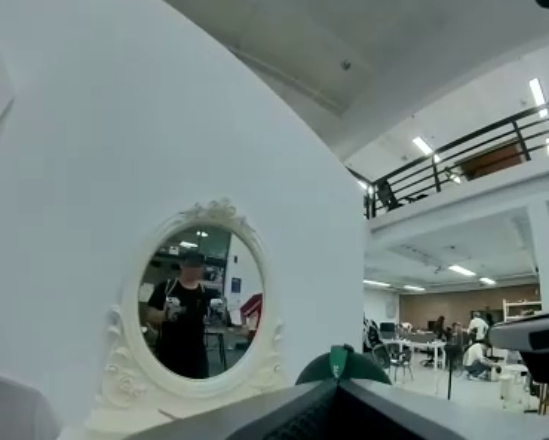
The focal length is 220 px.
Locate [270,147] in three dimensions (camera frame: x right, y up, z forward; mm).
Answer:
(-25, 354, 1134)

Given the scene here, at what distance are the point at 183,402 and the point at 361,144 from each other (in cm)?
521.9

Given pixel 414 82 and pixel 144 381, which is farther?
pixel 414 82

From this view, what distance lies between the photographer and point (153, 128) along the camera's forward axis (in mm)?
903

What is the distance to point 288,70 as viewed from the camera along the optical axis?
181.97 inches

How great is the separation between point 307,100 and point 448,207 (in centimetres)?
406.5

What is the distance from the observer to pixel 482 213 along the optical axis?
1.915 m

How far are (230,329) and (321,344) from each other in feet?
1.413

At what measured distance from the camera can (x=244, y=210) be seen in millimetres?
957

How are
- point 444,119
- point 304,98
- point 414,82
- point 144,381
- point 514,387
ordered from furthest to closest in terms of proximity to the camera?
point 304,98 → point 444,119 → point 414,82 → point 514,387 → point 144,381

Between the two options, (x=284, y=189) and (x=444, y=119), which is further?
(x=444, y=119)

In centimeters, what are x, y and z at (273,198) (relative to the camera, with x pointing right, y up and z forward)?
(-0.4, 9.8, 104.3)

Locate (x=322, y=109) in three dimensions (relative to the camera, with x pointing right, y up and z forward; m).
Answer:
(1.035, 2.678, 5.222)

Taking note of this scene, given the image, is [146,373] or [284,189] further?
[284,189]

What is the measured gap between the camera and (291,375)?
0.801 metres

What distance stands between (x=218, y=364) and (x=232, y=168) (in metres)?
0.786

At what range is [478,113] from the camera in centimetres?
346.8

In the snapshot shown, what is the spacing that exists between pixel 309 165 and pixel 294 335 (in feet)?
2.840

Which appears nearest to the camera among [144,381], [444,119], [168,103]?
[144,381]

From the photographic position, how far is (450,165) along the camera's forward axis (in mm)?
2769

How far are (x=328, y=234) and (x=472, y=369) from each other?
509.2cm

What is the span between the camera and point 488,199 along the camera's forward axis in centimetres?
187.6

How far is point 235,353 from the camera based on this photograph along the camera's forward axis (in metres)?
0.772
